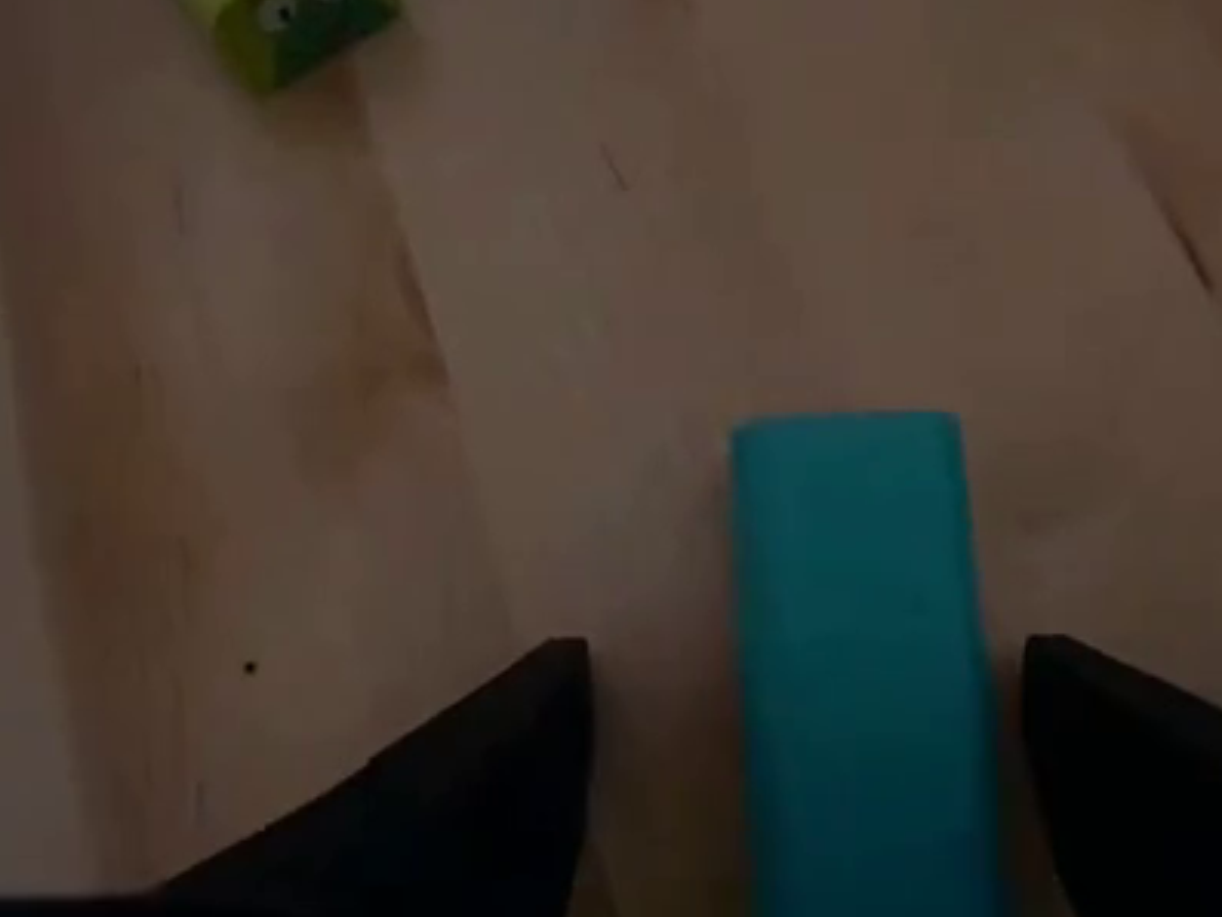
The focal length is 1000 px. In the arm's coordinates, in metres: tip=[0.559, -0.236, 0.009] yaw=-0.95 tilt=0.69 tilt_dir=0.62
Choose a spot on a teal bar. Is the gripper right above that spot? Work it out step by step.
Teal bar: pixel (869, 700)
Where the gripper would land: (806, 680)
Gap right in the picture ≈ 0.004 m
Gap up in the picture ≈ -0.005 m
Picture right, in the arm's axes = (cos(yaw), sin(yaw)) = (cos(-0.95), sin(-0.95)) = (0.582, -0.813)
Picture up, in the arm's axes = (-sin(yaw), cos(yaw)) = (0.813, 0.582)
Move = gap right · picture right + gap up · picture up = 0.004 · (0.582, -0.813) + (-0.005) · (0.813, 0.582) = (-0.002, -0.006) m
Target = tip + move = (0.559, -0.236) + (-0.002, -0.006) = (0.557, -0.242) m
Distance to move = √((-0.002)² + (-0.006)²) = 0.006 m
Lined up (within 0.02 m)? 0.006 < 0.02, so yes
